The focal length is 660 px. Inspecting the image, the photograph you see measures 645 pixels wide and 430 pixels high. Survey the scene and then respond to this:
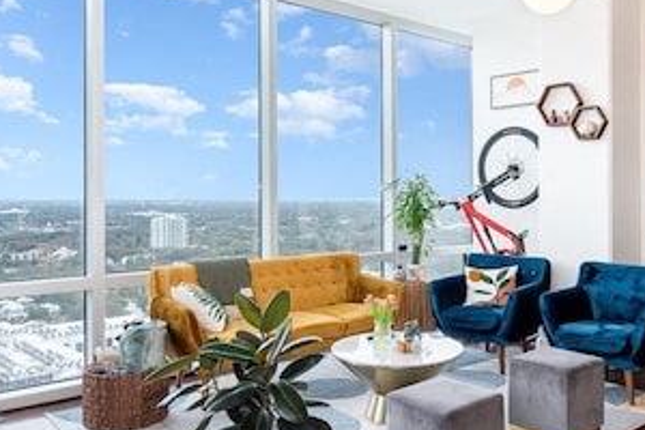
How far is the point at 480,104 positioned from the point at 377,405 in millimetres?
4041

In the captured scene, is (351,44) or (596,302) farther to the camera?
(351,44)

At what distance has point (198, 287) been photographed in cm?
492

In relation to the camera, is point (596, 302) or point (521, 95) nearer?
point (596, 302)

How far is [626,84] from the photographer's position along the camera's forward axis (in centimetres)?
534

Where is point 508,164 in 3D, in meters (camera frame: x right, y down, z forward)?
(1.94, -0.52, 6.63)

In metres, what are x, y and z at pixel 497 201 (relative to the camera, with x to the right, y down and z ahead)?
(1.86, -0.14, 6.73)

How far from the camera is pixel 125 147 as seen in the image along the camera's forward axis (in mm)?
5337

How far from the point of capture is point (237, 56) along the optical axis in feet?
19.5

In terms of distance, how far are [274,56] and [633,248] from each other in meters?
3.59

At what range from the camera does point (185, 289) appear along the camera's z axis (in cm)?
471

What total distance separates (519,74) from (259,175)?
2826 mm

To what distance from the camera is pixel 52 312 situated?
491 centimetres

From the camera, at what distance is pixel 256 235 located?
5976mm

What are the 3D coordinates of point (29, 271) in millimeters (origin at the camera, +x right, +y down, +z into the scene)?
(-2012, 413, 4846)

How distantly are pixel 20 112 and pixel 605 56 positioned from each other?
4441 mm

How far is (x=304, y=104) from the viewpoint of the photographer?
20.7ft

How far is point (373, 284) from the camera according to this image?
5876 millimetres

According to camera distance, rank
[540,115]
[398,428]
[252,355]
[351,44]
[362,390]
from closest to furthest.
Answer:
[252,355] < [398,428] < [362,390] < [540,115] < [351,44]

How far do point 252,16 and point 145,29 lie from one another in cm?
99

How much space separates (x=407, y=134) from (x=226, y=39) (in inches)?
86.8

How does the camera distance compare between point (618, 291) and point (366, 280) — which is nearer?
point (618, 291)

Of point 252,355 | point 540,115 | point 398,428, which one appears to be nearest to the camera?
point 252,355
